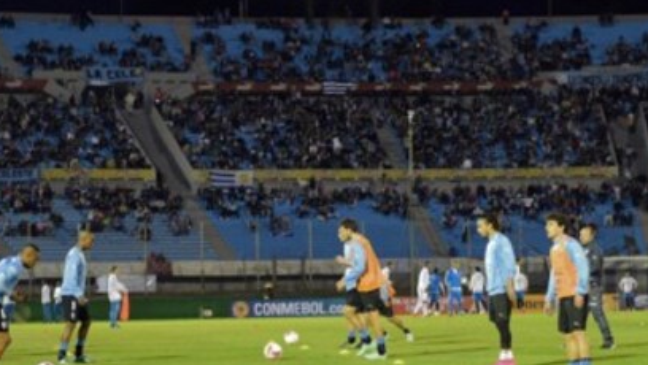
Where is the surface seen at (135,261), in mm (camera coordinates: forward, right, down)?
(69942, -8185, 3422)

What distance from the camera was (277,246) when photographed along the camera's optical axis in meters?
72.1

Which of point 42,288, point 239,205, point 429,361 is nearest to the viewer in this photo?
point 429,361

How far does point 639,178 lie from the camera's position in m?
80.3

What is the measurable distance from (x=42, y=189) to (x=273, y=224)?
35.7ft

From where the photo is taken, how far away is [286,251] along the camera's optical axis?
235 feet

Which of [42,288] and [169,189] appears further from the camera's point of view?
[169,189]

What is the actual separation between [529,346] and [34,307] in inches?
1385

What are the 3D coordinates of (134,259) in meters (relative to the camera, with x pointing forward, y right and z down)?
(70.06, -8.27, 3.36)

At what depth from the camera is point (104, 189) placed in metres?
75.5

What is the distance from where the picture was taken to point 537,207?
3069 inches

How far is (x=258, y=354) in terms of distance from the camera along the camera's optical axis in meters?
31.7

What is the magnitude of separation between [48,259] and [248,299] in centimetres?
980

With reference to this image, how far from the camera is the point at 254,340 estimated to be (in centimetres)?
3900

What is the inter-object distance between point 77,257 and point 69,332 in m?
1.69

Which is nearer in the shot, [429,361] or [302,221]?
[429,361]

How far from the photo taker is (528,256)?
70.9 m

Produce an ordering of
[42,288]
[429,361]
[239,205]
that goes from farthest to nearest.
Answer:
1. [239,205]
2. [42,288]
3. [429,361]

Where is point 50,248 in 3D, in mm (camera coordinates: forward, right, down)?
(69969, -11945, 2878)

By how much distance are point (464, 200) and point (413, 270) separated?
10630mm

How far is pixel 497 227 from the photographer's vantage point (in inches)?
985

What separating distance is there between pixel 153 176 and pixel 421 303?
18.9m

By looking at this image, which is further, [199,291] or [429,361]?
[199,291]
